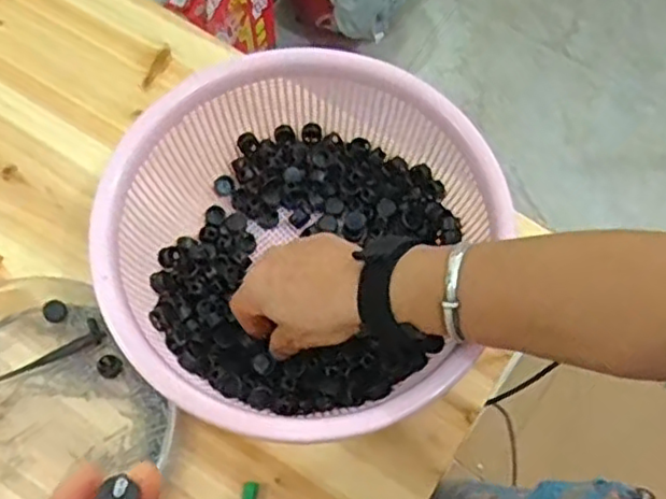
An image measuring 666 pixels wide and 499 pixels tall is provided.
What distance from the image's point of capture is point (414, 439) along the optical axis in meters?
0.534

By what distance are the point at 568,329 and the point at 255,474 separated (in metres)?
0.265

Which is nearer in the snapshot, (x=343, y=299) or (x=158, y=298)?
(x=343, y=299)

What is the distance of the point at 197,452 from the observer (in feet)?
1.736

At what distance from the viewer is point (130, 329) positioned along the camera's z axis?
463 mm

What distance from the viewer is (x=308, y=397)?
0.513 metres

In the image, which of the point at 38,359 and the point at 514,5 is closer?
the point at 38,359

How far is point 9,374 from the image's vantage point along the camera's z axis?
549 mm

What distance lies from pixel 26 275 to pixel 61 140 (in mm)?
122

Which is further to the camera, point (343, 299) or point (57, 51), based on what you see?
point (57, 51)

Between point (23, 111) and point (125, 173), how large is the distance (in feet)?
0.663

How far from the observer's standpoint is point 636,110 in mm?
1600

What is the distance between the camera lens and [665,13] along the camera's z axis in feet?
5.340

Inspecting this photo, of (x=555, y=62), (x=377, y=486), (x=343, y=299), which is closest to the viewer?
(x=343, y=299)

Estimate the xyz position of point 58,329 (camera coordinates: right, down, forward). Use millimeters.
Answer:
(-210, 61, 559)

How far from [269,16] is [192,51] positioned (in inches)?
32.62

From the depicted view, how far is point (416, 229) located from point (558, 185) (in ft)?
3.331

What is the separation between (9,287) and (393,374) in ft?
1.011

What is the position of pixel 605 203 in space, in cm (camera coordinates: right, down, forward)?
(56.9, -9.6, 148.8)

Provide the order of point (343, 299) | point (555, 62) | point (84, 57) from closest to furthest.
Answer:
point (343, 299)
point (84, 57)
point (555, 62)

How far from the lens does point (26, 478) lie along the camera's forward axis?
0.524 m

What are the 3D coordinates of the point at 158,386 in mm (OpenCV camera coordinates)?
(-109, 86, 455)

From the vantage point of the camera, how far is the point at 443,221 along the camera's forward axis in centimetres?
55.6
